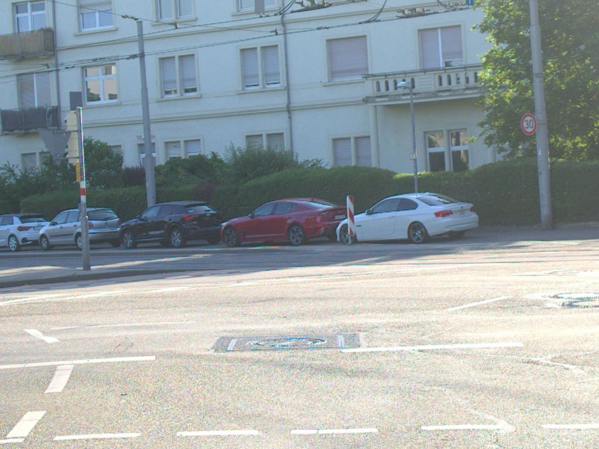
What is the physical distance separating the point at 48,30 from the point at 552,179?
38.0m

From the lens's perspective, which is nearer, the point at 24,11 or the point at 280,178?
the point at 280,178

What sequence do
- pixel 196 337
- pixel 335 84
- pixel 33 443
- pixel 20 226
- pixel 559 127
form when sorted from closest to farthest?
pixel 33 443 < pixel 196 337 < pixel 559 127 < pixel 20 226 < pixel 335 84

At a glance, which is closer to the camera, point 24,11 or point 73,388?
point 73,388

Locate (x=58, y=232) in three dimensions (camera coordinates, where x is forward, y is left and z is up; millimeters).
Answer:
(58371, 8792, -282)

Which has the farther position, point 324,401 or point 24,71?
point 24,71

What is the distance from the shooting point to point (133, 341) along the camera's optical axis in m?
14.8

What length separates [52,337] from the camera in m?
15.7

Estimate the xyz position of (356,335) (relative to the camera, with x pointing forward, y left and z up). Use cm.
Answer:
(1484, -52, -102)

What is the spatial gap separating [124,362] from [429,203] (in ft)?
105

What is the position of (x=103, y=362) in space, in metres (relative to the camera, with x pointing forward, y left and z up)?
(13.15, 1.61, -1.13)

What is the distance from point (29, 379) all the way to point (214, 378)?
1.49m

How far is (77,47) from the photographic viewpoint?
3053 inches

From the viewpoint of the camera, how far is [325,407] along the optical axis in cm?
1043

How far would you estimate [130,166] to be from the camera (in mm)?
63282

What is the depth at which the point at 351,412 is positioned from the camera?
10185 mm

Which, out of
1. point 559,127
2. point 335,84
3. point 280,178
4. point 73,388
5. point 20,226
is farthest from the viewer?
point 335,84

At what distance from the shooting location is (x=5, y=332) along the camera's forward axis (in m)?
16.2

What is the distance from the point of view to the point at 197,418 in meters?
10.0

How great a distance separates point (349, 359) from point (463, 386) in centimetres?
185

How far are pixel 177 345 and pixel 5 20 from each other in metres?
67.5

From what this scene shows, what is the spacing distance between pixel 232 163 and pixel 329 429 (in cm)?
5108

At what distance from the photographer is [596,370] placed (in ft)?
39.1
